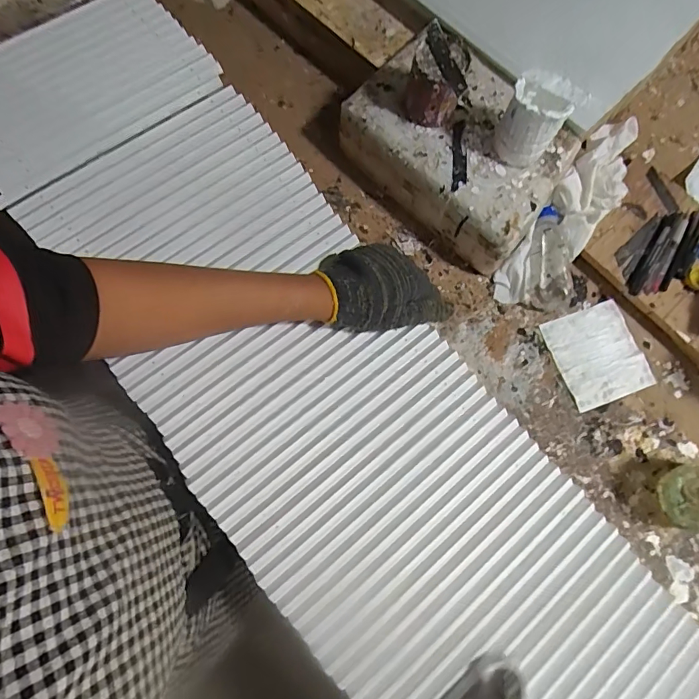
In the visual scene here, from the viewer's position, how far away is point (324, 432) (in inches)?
18.48

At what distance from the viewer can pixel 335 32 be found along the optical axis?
2.133ft

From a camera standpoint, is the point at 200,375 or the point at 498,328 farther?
the point at 498,328

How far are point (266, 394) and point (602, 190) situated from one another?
51.6 centimetres

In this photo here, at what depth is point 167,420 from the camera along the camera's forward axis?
456mm

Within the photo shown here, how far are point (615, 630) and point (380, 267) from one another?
1.389ft

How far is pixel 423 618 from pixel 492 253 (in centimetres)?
41.2

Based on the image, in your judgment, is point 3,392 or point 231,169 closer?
point 3,392

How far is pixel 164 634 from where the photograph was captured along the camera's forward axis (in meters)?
0.302

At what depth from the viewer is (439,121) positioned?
22.49 inches

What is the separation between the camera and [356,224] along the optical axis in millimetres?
640

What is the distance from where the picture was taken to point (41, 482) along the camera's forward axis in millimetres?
245

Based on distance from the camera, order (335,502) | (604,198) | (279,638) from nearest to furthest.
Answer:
(335,502) < (604,198) < (279,638)

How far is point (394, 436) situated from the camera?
18.71 inches

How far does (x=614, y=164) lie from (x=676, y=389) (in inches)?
12.58

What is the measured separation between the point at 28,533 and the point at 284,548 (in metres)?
0.245

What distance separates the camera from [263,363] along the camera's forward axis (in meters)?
0.479

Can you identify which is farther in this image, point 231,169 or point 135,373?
point 231,169

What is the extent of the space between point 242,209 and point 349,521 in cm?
35.9

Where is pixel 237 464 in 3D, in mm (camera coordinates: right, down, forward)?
(-109, 112, 452)

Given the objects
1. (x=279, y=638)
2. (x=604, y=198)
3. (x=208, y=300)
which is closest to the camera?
(x=208, y=300)

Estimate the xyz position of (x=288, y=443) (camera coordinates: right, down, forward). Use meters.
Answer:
(-0.061, 0.093, 0.462)

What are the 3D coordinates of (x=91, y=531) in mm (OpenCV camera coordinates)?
(-154, 109, 276)
